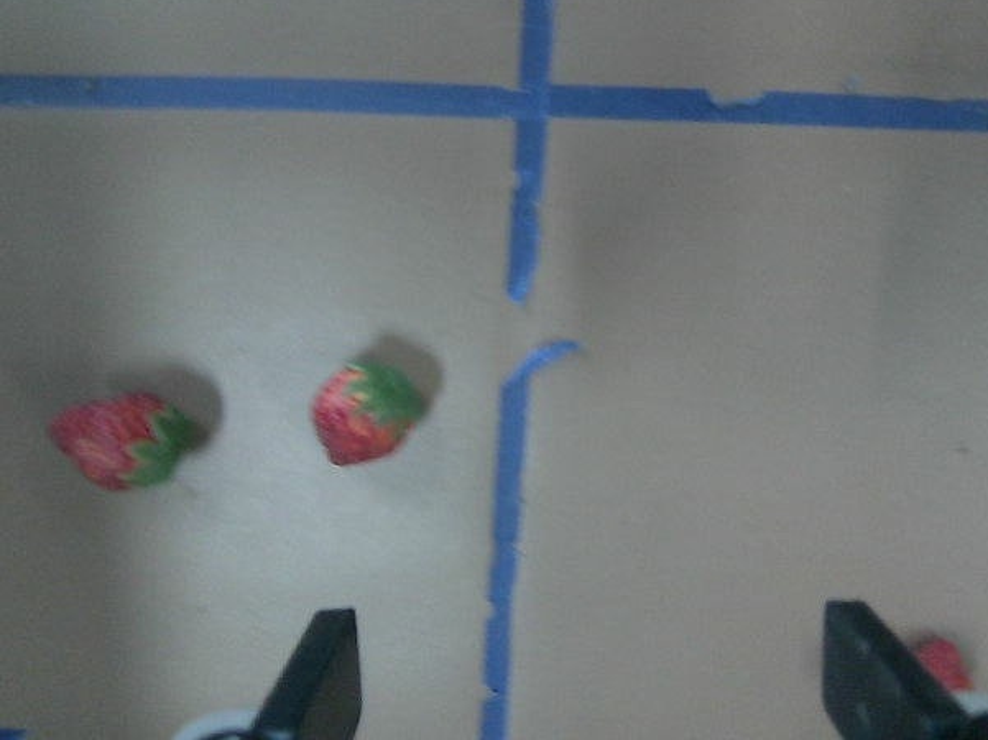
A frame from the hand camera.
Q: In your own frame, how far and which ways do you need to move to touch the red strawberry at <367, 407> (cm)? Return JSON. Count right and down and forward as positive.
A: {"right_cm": -6, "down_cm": -3, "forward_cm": 7}
